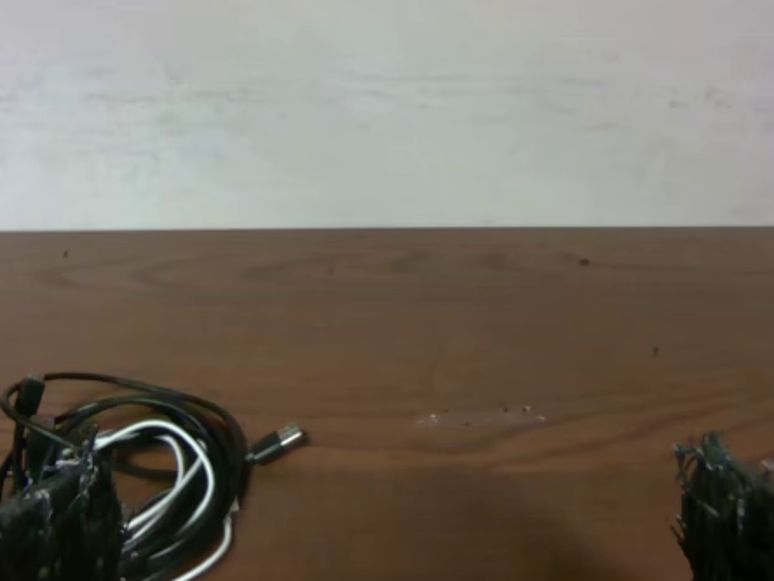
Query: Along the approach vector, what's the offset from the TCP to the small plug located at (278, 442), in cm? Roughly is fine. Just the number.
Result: 19
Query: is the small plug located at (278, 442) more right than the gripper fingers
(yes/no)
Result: no
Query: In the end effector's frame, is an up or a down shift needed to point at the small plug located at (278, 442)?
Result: down
